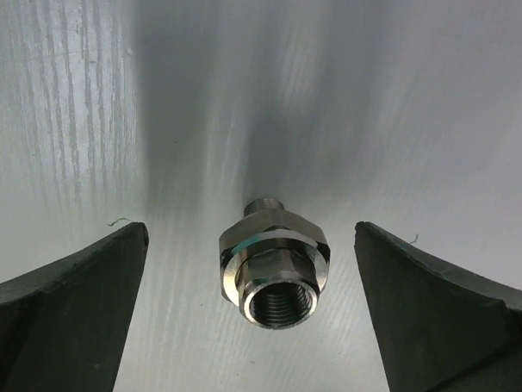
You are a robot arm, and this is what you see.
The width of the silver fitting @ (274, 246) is 0.040 m.
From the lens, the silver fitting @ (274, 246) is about 0.127 m away.
